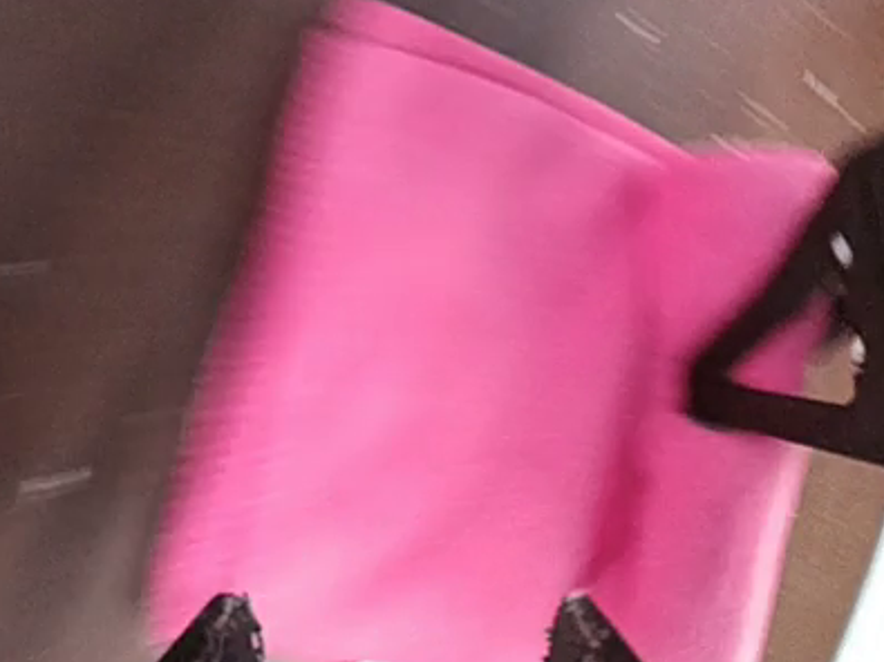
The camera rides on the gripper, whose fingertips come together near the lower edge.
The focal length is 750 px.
**Would the towel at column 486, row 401 remain out ahead of the end effector after it moves 60mm forward? Reply YES or NO.**
YES

**State the lateral offset of the towel with respect to the gripper tips. Measure in mm. No need to be exact.**
Right: 20mm

